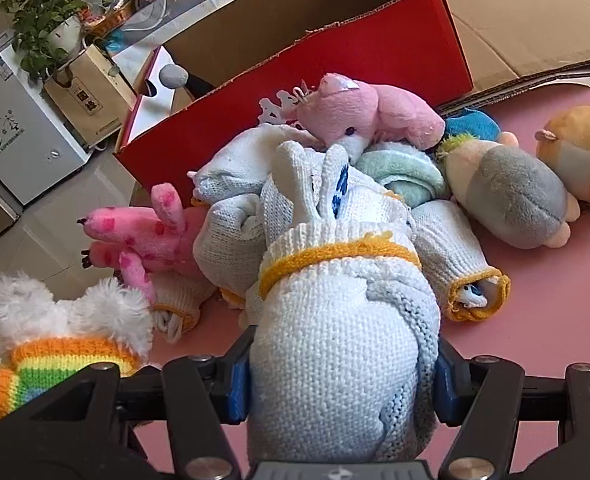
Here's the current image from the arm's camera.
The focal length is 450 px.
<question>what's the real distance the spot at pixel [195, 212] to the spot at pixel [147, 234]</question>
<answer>1.7 inches</answer>
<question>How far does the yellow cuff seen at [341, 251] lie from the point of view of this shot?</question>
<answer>4.8 inches</answer>
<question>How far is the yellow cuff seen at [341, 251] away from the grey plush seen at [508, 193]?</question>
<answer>6.9 inches</answer>
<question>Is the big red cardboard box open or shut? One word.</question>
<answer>Open</answer>
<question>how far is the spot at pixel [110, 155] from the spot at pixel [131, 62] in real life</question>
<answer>15.3 inches</answer>
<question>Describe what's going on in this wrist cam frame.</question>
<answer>The gripper has a bundled white knit glove with a yellow band between its jaws, over a pink surface. Behind it is a pile of more rolled gloves and small plush toys, with a red-sided cardboard box at the back. A fluffy white and rainbow-striped item is at the left edge, and a tiled floor with a plant shows at the upper left.</answer>
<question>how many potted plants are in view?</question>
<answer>just one</answer>
